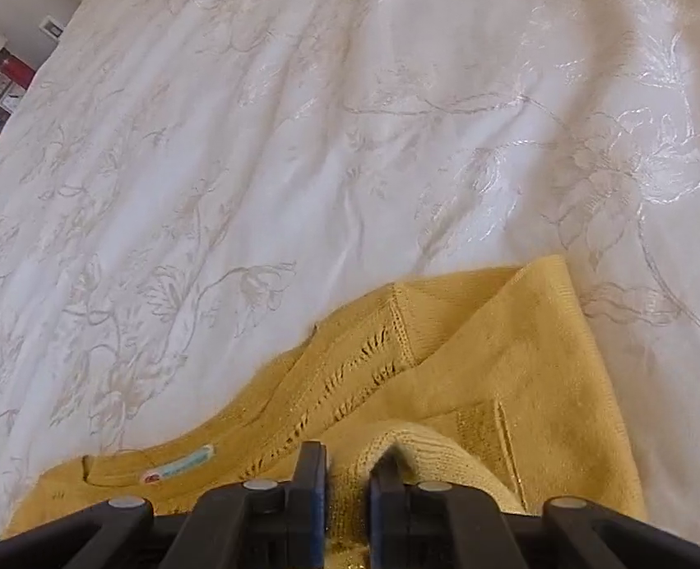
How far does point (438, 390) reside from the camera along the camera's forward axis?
9.20 inches

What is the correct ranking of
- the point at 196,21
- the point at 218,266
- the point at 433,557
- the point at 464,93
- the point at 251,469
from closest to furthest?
the point at 433,557, the point at 251,469, the point at 464,93, the point at 218,266, the point at 196,21

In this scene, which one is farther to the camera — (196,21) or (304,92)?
(196,21)

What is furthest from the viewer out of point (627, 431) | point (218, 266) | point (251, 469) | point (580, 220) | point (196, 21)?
point (196, 21)

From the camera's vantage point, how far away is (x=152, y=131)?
0.571 metres

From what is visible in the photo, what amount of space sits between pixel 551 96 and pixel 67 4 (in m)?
1.774

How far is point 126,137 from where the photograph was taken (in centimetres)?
60.6

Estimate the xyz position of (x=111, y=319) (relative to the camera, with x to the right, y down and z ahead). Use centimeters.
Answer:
(-18.0, 2.5, 43.6)

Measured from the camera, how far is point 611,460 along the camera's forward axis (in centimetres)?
18.2

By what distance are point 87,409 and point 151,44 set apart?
0.511m

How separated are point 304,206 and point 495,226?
0.407ft

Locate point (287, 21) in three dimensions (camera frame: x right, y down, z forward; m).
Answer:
(-0.056, -0.240, 0.520)

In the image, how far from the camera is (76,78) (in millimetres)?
887

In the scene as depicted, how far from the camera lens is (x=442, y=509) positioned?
95 mm

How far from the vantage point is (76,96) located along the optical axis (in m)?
0.824

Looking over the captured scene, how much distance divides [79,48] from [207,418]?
36.62 inches

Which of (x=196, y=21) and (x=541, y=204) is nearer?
(x=541, y=204)

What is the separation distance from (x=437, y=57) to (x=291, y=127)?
112 mm

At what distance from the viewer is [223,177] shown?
1.430 feet

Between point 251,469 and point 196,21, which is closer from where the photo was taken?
point 251,469

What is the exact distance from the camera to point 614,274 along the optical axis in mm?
215

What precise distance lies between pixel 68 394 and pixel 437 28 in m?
0.372

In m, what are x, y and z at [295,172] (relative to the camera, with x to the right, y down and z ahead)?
(-0.033, -0.069, 0.369)
